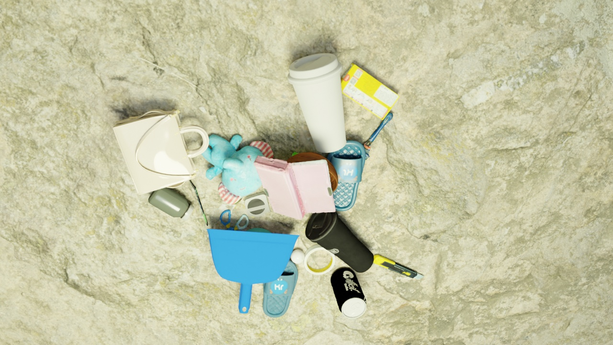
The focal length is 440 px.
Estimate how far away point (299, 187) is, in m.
1.071
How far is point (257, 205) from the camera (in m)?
1.193
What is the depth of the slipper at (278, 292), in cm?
129.3
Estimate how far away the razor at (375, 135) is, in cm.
116.9
